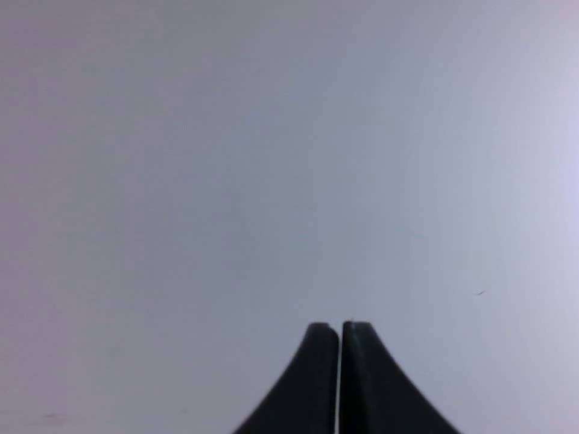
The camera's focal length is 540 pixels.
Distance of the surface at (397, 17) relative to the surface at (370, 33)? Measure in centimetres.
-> 2.0 centimeters
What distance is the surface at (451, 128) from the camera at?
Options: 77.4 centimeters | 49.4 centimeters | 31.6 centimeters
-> 31.6 centimeters
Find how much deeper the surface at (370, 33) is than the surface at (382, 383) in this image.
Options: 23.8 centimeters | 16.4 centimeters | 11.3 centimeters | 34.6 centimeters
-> 23.8 centimeters
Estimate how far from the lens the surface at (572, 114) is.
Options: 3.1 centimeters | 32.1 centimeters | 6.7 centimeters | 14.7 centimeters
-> 32.1 centimeters
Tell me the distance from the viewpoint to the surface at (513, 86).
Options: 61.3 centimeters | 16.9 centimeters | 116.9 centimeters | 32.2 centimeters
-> 32.2 centimeters
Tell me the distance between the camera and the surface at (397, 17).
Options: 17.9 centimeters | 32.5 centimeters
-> 32.5 centimeters
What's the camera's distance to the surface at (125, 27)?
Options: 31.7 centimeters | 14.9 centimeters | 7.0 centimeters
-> 31.7 centimeters
